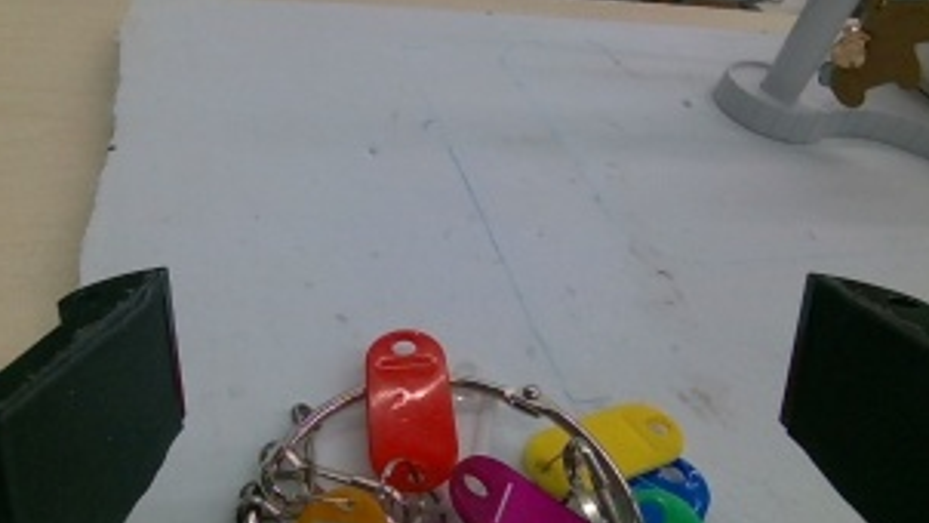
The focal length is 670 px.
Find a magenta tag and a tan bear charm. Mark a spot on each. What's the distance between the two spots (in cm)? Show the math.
Magenta tag: pixel (512, 515), depth ≈ 14.5 cm
Tan bear charm: pixel (905, 19), depth ≈ 29.4 cm
Offset in the image plane ≈ 25.5 cm
Depth offset = 29.4 - 14.5 = 14.9 cm
Total distance = √(offset in the image plane² + depth offset²) = √(25.5² + 14.9²) = 29.5 cm
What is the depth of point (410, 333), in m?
0.19
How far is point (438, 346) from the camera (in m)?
0.19
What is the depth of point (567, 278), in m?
0.24
